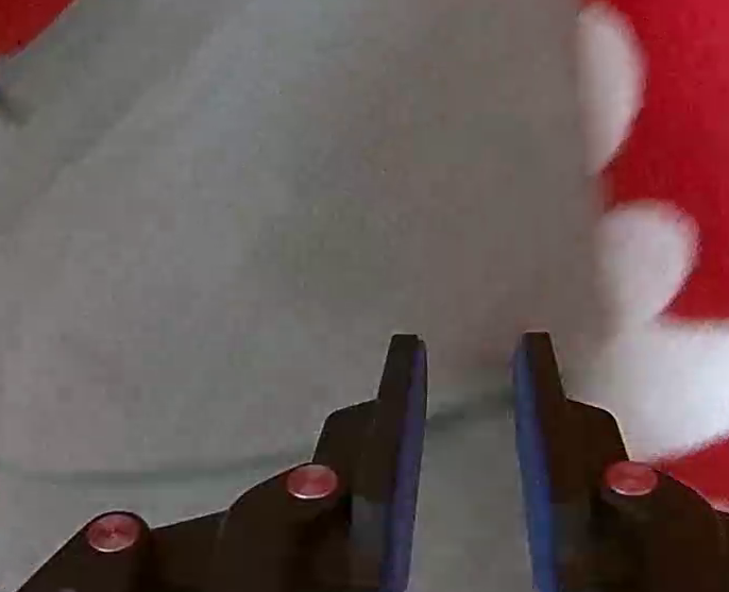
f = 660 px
Input: How do point column 269, row 37 and point column 300, row 484 compare, which is closer to the camera? Reply in plain English.
Output: Between point column 269, row 37 and point column 300, row 484, the lens is nearest to point column 300, row 484.
